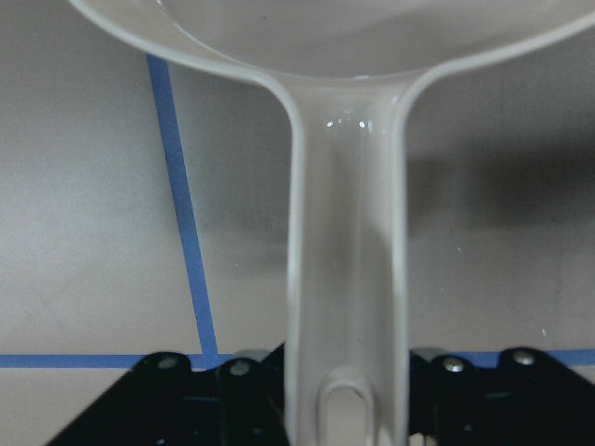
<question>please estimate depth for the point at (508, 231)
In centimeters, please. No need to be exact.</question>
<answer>21 cm</answer>
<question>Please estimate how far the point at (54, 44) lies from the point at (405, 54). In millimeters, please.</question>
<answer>169 mm</answer>
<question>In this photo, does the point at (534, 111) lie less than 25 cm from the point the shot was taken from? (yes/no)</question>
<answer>yes</answer>
